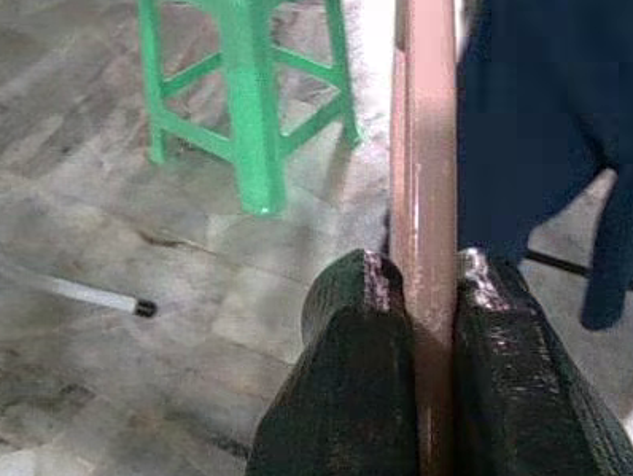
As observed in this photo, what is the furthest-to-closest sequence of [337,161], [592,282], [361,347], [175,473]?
1. [337,161]
2. [175,473]
3. [592,282]
4. [361,347]

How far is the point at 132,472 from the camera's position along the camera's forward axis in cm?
84.5

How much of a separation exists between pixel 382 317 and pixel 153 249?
1.065m

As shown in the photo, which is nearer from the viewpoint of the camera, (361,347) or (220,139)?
(361,347)

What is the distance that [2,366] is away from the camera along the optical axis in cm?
95.4

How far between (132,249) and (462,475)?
3.551ft

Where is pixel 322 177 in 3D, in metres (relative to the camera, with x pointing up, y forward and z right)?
(0.113, 1.220, 0.012)

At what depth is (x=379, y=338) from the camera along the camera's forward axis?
69 millimetres

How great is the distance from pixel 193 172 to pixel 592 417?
121.3 cm

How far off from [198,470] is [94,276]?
38.3 cm

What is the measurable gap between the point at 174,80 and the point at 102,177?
0.225m

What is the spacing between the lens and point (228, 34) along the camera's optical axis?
0.969 metres

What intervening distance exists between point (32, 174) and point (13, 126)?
178 mm

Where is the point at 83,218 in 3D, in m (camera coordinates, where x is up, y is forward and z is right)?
(0.033, 1.159, -0.404)

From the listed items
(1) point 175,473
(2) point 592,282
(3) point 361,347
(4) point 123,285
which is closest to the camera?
(3) point 361,347

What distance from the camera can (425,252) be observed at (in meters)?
0.082

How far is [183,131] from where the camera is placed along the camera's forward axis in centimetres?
115.9

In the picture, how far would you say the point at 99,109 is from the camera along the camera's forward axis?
1391 mm

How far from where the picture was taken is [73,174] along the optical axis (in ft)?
4.078

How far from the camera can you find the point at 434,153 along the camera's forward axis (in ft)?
0.288

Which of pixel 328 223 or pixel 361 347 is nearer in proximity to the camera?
pixel 361 347

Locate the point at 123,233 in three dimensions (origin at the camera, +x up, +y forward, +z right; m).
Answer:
(0.008, 1.130, -0.328)

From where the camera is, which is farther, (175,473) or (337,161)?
(337,161)
